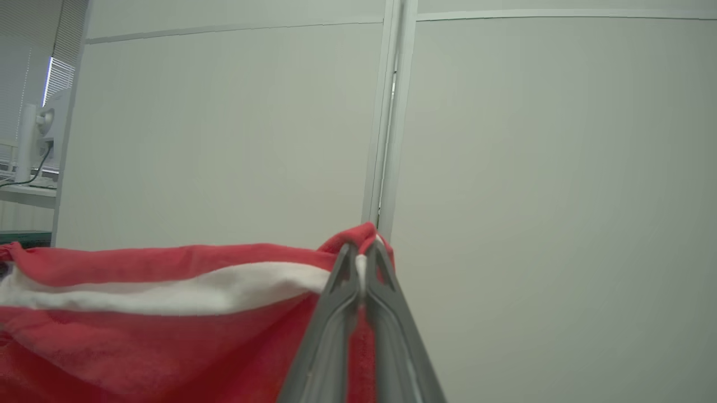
The metal joint strip at (384, 112): more than 36 inches from the lens or not? True or false? False.
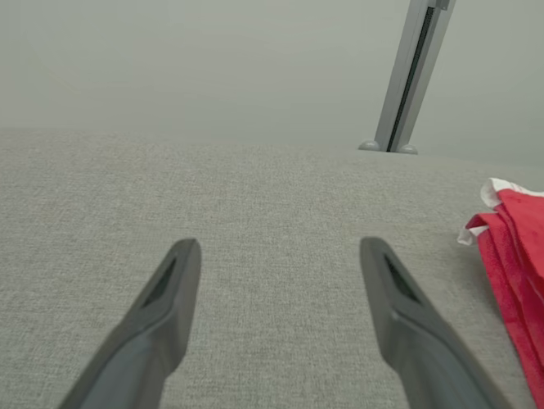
The spot at (492, 152): more than 10 inches from the lens or not? True or false? True.
